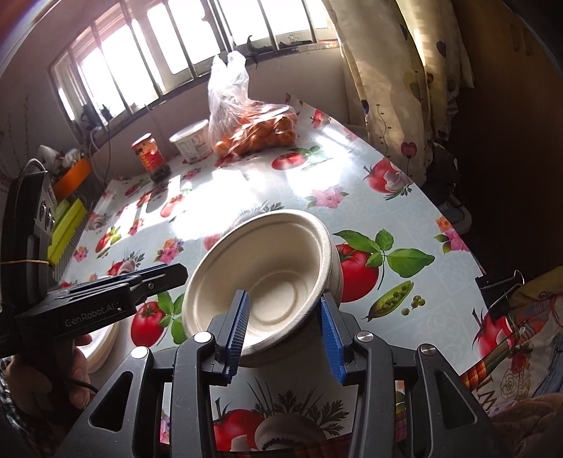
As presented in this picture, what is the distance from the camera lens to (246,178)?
383 millimetres

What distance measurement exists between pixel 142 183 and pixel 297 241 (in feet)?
2.13

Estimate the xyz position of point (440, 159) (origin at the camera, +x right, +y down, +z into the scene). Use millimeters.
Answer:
(487, -244, 493)

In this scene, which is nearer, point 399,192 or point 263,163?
point 399,192

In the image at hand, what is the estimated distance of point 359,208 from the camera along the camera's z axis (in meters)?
0.26

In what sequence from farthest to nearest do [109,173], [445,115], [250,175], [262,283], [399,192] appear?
[109,173]
[445,115]
[250,175]
[399,192]
[262,283]

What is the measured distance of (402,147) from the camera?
43.1 cm

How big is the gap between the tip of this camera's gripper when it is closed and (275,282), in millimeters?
58

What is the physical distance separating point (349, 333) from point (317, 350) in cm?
9.8

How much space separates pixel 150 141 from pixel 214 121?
0.656ft

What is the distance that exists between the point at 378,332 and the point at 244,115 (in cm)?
48.6

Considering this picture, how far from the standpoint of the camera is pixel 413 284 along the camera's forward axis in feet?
0.57

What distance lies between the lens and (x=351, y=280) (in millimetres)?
198

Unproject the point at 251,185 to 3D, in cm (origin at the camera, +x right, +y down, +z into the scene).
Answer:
(-5.2, -9.2, 36.0)

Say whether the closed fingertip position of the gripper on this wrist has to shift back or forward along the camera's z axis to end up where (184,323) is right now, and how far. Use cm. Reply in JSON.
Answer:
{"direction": "forward", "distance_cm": 1.9}

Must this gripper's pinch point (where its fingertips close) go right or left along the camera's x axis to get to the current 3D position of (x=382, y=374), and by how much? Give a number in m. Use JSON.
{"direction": "right", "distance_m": 0.032}

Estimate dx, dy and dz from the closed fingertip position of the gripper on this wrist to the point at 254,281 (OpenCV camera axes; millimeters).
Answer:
(-26, 2, 67)

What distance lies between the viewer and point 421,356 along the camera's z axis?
0.06 m

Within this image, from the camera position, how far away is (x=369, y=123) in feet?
1.48

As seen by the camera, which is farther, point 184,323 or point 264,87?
point 264,87

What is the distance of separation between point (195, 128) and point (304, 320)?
53.8 centimetres

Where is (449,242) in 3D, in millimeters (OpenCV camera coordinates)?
(185, 4, 186)

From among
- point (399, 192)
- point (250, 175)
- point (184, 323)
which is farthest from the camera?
point (250, 175)

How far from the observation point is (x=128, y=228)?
408mm

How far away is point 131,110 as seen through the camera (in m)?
0.55

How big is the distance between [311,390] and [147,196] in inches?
22.30

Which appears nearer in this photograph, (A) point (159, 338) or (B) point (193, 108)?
(A) point (159, 338)
